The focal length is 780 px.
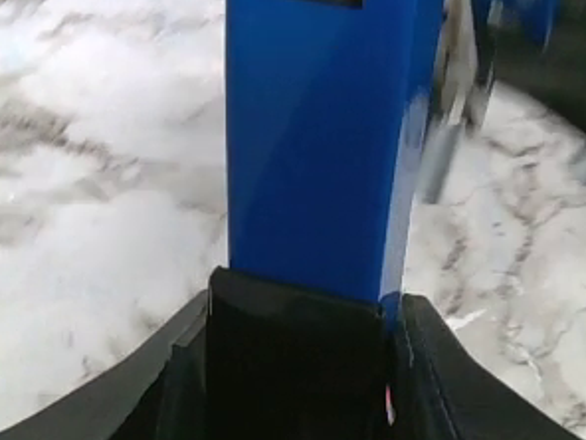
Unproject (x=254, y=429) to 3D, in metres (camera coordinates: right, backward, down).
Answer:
(-0.006, -0.127, 0.034)

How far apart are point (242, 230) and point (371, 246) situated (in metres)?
0.02

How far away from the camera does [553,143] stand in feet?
1.10

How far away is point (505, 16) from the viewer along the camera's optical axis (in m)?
0.19

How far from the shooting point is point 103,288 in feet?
0.90

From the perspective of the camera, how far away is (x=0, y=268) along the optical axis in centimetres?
26.5

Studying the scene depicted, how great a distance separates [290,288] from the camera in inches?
4.67

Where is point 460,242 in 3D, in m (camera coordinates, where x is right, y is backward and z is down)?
(0.070, -0.321, 0.010)

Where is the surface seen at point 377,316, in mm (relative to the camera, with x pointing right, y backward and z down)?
(13, -118, 15)

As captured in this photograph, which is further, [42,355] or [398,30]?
[42,355]

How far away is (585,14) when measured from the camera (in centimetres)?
18.5

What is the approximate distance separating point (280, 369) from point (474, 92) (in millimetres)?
115

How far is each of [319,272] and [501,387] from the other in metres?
0.03

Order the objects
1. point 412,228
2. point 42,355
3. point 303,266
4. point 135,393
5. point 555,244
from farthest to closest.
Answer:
point 555,244 > point 412,228 > point 42,355 > point 303,266 > point 135,393

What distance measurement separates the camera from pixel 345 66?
0.331 ft

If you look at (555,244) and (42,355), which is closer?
(42,355)

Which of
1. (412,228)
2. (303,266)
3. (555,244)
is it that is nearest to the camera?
(303,266)

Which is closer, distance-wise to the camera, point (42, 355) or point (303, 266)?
point (303, 266)

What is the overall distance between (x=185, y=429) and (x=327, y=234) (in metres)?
0.03

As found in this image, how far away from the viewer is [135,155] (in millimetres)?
279

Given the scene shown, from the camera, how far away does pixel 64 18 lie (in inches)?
10.65

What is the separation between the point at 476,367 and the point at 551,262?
0.25 meters

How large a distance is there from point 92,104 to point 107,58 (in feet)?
0.06
